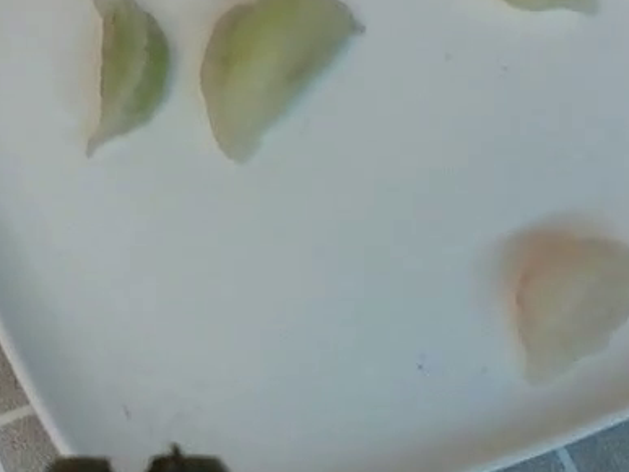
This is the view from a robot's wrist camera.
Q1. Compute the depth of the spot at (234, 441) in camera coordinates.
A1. The camera is 15.1 in from the spot at (234, 441).

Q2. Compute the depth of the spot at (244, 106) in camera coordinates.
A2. The camera is 15.9 in from the spot at (244, 106).

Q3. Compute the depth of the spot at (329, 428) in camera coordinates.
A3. The camera is 15.4 in from the spot at (329, 428).

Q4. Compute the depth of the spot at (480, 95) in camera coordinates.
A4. The camera is 17.1 in from the spot at (480, 95).

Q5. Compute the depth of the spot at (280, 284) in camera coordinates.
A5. The camera is 15.8 in from the spot at (280, 284).

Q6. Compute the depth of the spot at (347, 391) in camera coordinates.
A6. The camera is 15.6 in from the spot at (347, 391).

